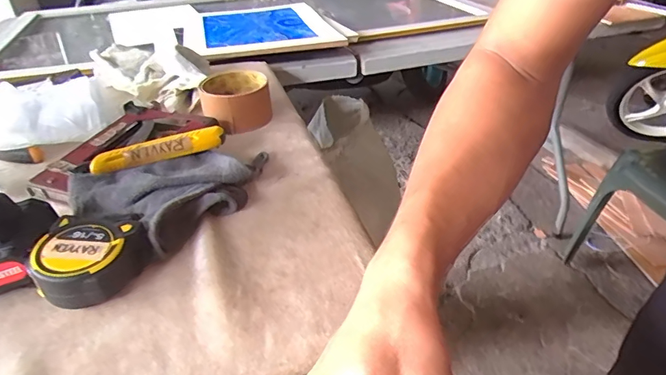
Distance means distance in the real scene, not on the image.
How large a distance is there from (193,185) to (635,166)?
1.18 metres

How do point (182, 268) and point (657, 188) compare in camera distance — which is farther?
point (657, 188)

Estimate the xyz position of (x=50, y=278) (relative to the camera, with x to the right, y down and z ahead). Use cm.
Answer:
(-19.3, 6.2, 30.2)

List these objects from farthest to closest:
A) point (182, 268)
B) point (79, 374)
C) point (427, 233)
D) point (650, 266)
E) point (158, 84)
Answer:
point (650, 266), point (158, 84), point (182, 268), point (79, 374), point (427, 233)

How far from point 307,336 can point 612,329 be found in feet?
3.96

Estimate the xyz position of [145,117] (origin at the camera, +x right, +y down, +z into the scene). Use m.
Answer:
(-0.227, -0.086, 0.537)

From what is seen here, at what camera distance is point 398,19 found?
7.243 feet

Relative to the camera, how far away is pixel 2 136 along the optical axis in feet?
1.59

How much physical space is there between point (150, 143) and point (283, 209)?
0.15 m

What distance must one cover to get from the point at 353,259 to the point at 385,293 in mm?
154

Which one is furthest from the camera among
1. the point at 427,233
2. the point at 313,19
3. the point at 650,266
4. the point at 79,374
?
the point at 650,266

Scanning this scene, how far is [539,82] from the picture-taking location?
0.31 m

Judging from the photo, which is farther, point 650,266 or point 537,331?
point 650,266

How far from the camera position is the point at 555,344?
116.3cm

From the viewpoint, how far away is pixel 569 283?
52.51 inches

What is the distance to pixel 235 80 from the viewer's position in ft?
1.92

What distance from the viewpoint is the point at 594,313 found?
3.995 feet

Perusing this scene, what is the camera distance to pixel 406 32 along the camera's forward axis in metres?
0.91

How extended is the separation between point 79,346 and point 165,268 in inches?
3.18

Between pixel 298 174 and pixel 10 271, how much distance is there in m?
0.25

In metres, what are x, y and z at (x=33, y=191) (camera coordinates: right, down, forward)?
(-0.297, 0.004, 0.439)

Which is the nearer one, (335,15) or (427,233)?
(427,233)

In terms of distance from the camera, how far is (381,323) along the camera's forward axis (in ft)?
0.64
